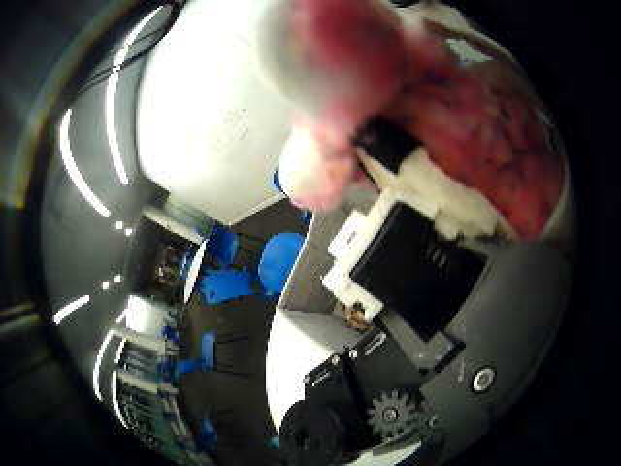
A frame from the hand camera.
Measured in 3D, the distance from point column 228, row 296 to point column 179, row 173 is 9.6 ft.
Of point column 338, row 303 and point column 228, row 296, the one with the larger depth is point column 228, row 296.
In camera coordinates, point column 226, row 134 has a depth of 4.8 ft.
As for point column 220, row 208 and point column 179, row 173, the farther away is point column 220, row 208.
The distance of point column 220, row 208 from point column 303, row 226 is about 8.2 ft.
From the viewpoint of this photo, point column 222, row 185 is 7.9 ft away.
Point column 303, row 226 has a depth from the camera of 6.1 ft.
